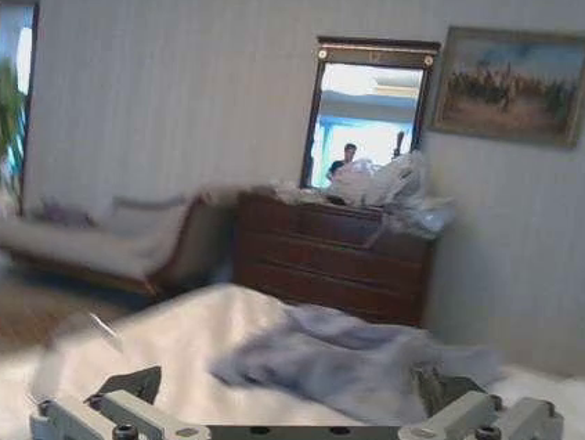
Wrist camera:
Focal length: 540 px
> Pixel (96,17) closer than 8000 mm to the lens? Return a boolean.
true
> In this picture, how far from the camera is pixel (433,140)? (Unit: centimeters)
336.3 cm
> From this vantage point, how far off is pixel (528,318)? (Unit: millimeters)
3224 mm
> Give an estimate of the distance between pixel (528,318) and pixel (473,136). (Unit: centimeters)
112.4 cm
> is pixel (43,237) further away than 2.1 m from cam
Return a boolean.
true
